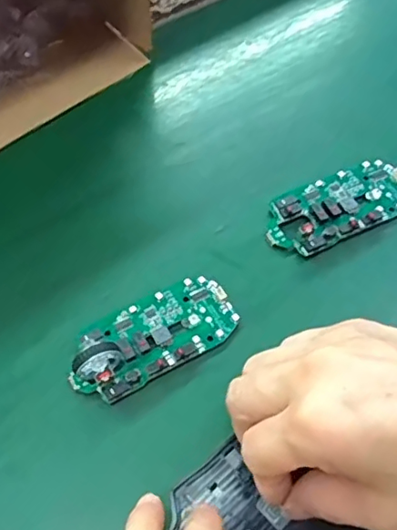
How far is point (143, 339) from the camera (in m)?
0.294
